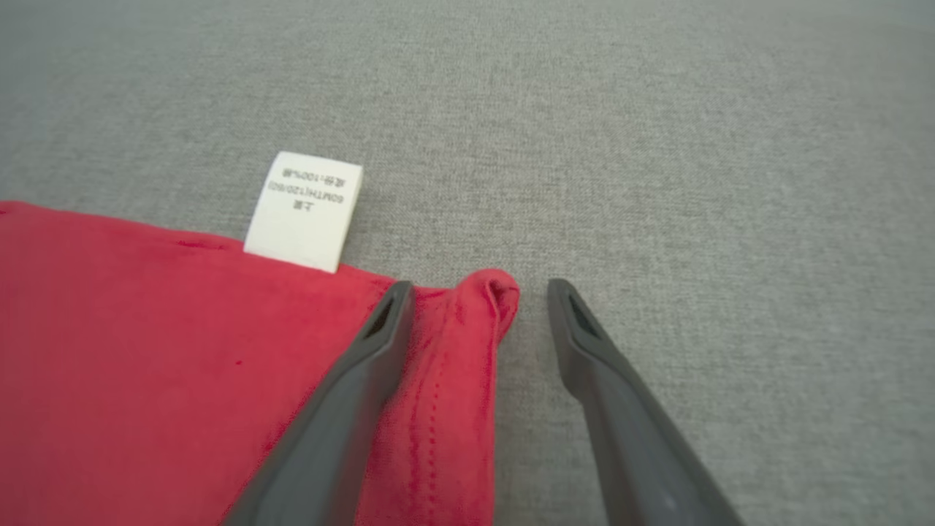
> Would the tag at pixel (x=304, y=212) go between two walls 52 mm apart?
Yes.
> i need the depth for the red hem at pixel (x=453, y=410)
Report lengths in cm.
8.0 cm.
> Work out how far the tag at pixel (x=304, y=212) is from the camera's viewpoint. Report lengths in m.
0.102 m.
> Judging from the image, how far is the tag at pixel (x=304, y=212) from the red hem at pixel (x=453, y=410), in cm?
6.7 cm.
